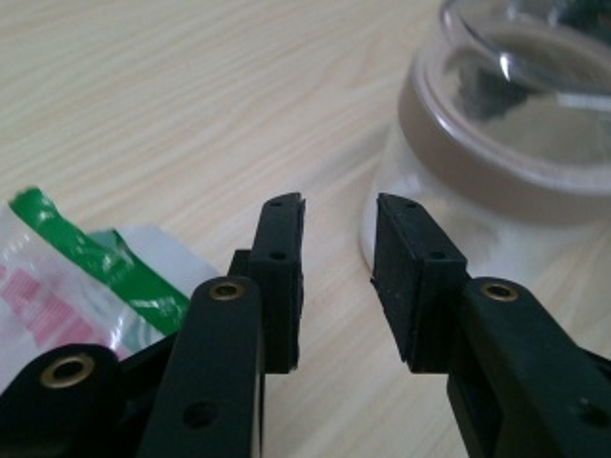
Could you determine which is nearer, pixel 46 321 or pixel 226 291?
pixel 226 291

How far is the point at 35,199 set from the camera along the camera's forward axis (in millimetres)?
131

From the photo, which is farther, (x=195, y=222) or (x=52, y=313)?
(x=195, y=222)

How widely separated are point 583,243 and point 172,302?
0.664 feet

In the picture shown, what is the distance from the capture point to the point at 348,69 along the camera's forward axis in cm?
27.3

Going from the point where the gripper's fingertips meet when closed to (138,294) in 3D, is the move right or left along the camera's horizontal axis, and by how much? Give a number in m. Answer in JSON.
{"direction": "left", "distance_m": 0.059}

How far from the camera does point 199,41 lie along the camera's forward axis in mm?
279

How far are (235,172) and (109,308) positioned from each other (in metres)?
0.114

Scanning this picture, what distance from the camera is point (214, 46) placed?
0.908 feet

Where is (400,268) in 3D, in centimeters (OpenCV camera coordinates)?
(2.0, 0.8, 8.7)

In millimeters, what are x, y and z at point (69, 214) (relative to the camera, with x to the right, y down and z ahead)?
(-112, -7, 197)

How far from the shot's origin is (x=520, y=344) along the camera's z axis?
0.060 m

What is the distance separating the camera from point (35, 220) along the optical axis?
128mm

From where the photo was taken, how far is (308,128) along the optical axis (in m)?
0.240

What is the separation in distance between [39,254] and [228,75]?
0.175 meters

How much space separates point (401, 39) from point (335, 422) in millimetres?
260

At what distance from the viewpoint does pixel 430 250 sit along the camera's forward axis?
0.266 ft

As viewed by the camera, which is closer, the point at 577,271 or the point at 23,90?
the point at 577,271

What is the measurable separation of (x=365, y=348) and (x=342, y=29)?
0.761ft

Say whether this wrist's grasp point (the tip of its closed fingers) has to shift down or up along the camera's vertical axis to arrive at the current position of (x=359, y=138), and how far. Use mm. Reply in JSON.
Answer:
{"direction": "up", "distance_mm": 54}

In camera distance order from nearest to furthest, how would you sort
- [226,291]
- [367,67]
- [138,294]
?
1. [226,291]
2. [138,294]
3. [367,67]

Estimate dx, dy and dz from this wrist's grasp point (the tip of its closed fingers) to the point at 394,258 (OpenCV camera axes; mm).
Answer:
(8, 4, -20)

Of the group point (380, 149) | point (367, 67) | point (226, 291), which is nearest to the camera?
point (226, 291)

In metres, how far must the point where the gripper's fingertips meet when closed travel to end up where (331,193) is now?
0.106

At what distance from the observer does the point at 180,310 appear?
11.5 centimetres

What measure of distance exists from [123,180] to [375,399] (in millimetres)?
158

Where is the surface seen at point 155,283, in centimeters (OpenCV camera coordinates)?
(-4.3, 1.6, 11.9)
